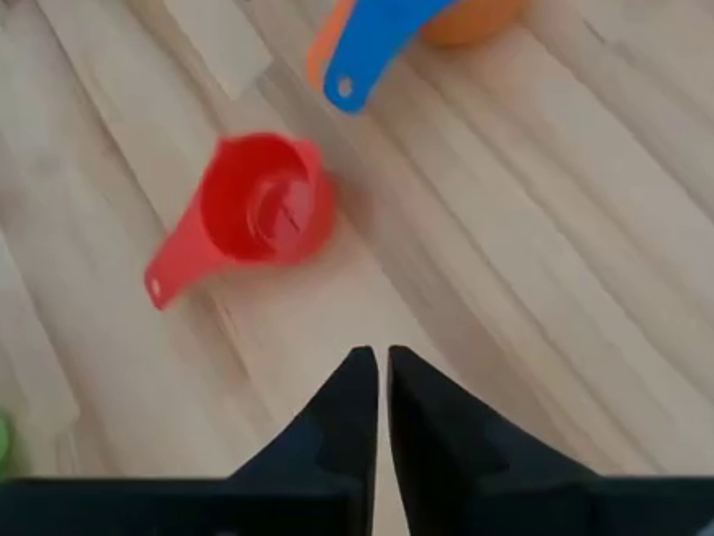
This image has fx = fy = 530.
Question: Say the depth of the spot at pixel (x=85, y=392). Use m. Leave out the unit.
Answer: 0.382

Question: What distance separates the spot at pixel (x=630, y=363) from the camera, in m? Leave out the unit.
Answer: 0.262

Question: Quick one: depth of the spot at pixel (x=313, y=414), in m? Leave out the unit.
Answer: 0.072

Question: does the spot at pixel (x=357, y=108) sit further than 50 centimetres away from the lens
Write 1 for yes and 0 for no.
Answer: 0

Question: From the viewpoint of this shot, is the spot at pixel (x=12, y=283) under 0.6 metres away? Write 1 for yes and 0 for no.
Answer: 1

